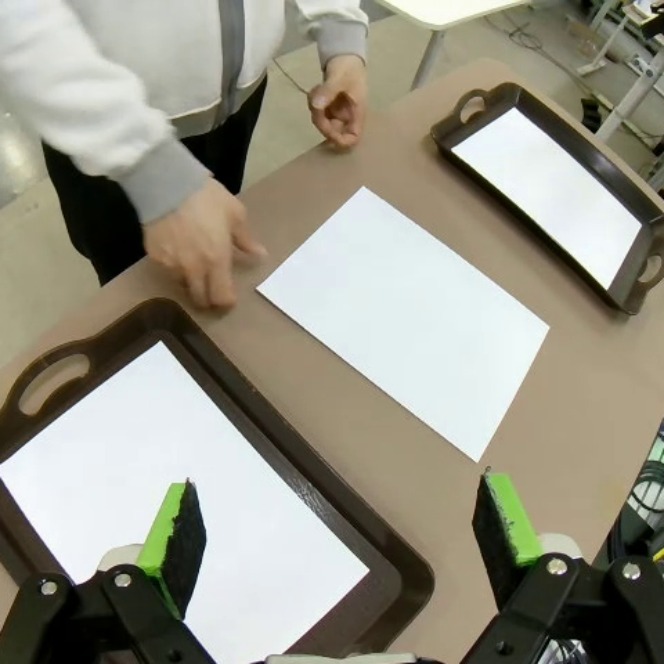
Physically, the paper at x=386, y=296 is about 295 mm in length.
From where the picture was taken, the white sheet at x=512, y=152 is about 706 mm away.
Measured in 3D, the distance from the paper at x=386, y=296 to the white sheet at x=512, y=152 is 362 mm.
